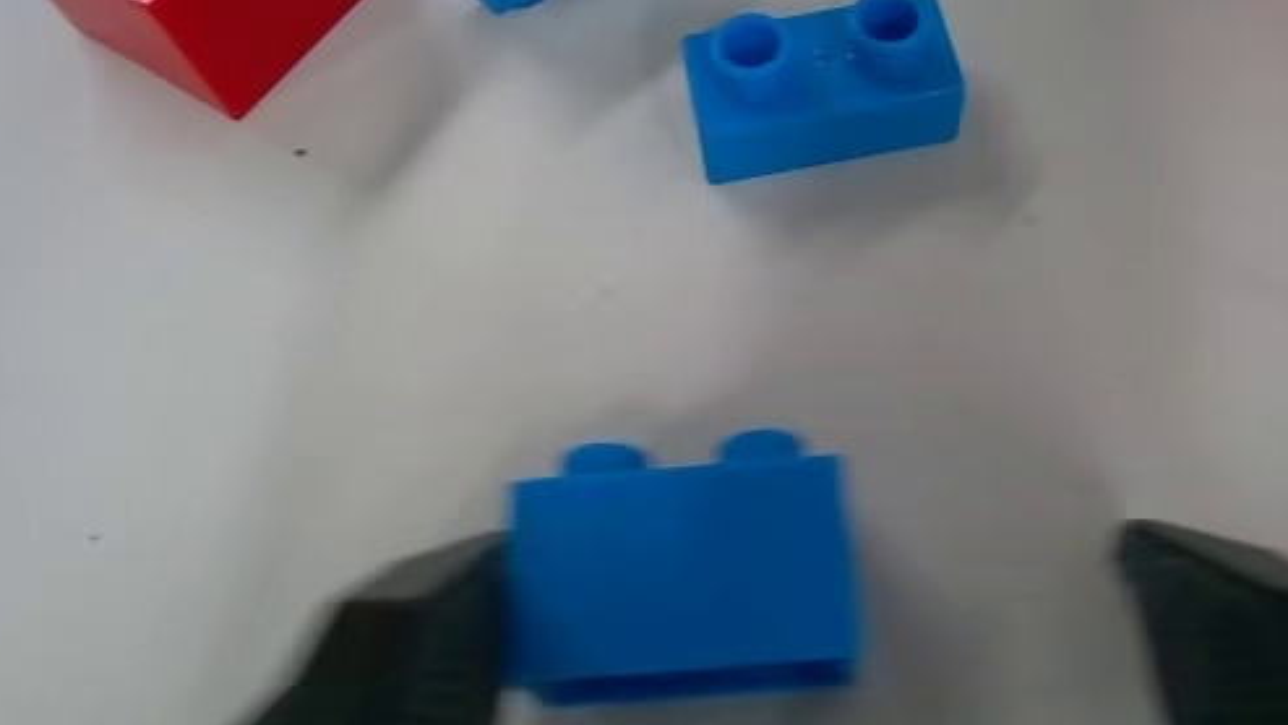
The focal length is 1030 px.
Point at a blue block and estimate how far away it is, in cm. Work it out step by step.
Pixel: (702, 580)
Edge pixels: (513, 579), (854, 555)
Apparent span = sqrt((854 - 513)^2 + (579 - 555)^2) = 342 px
True span ≈ 3.1 cm
Depth = focal length * true span / apparent span = 1030 * 3.1 / 342 = 9.3 cm
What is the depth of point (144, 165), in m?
0.136
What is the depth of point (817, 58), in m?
0.123
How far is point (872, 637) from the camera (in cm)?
10.6
